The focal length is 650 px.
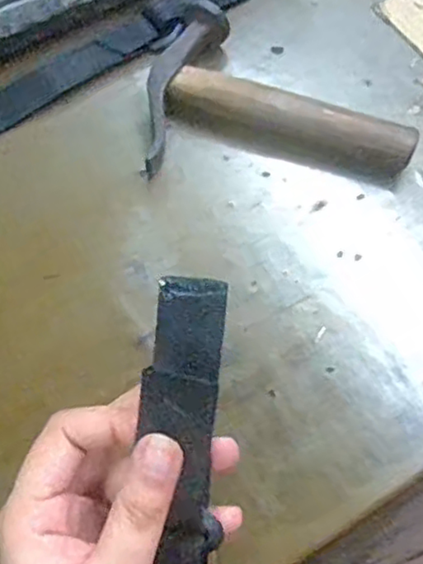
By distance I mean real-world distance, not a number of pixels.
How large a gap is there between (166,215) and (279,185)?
7.1 cm

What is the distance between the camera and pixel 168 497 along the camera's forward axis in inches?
8.68

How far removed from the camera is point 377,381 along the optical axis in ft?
1.18

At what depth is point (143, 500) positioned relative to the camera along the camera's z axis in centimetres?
21.7

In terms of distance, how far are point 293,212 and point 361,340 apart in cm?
8.6

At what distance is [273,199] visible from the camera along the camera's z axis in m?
0.40

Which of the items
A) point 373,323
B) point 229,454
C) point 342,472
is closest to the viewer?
point 229,454

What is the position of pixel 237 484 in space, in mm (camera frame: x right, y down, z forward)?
(12, 101, 330)

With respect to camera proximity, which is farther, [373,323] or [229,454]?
[373,323]

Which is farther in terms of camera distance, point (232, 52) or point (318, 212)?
point (232, 52)

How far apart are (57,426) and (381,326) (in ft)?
0.67

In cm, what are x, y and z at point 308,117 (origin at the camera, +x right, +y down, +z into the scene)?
(5.9, -10.1, 40.4)

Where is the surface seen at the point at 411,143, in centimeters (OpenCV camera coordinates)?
(11.8, -8.2, 39.3)

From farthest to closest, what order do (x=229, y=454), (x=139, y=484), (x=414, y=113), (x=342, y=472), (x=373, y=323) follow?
1. (x=414, y=113)
2. (x=373, y=323)
3. (x=342, y=472)
4. (x=229, y=454)
5. (x=139, y=484)

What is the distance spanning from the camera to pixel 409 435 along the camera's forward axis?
347mm

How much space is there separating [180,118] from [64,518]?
25.9cm

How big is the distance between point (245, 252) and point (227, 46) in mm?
158

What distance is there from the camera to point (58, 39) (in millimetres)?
425

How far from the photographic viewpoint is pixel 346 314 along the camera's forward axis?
0.37m

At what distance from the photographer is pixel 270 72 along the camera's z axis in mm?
436

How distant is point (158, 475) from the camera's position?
0.715 ft

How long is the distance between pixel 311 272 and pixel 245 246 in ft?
0.13

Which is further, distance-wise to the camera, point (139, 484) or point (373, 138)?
point (373, 138)
